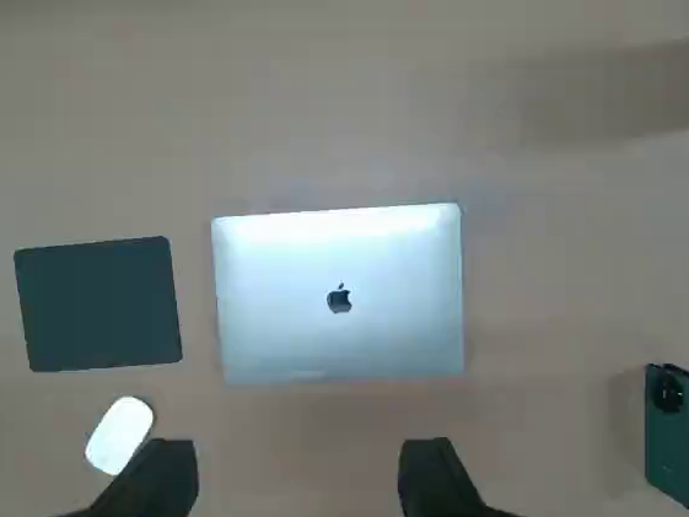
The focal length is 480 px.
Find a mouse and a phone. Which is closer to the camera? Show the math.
Mouse: at (120, 434), depth ~ 61.3 cm
Phone: at (674, 434), depth ~ 55.1 cm
Comparison: 55.1 < 61.3
Closer to the camera: phone
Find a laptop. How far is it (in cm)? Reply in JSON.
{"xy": [339, 295], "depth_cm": 59.2}
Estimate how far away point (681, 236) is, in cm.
57.6
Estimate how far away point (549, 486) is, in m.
0.61
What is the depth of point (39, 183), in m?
0.60
